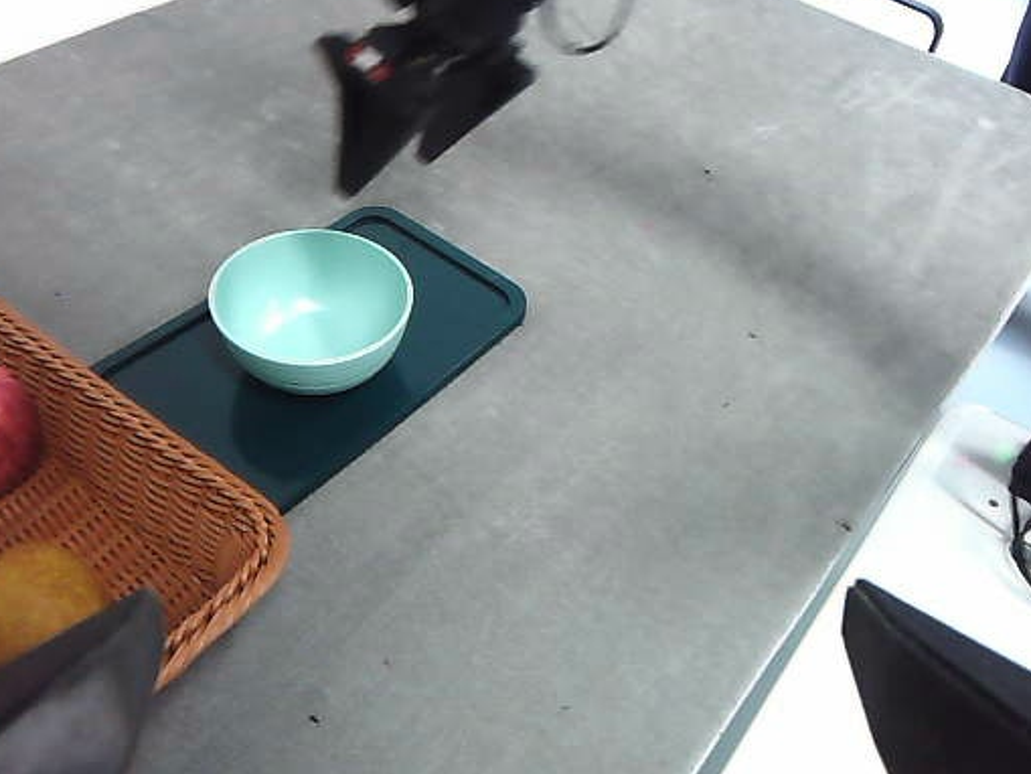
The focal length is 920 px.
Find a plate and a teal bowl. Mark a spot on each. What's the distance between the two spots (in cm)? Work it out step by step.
Plate: pixel (454, 308), depth ≈ 64.5 cm
Teal bowl: pixel (312, 304), depth ≈ 61.4 cm
Gap in the image plane ≈ 9.3 cm
Depth gap = 64.5 - 61.4 = 3.1 cm
Total distance = sqrt(gap in the image plane^2 + depth gap^2) = sqrt(9.3^2 + 3.1^2) = 9.8 cm
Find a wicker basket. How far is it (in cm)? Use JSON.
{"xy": [150, 491], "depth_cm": 47.8}
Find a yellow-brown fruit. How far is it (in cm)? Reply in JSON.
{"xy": [29, 598], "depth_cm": 41.0}
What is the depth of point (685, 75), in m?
0.903
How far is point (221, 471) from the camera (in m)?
0.459
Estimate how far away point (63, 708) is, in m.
0.098
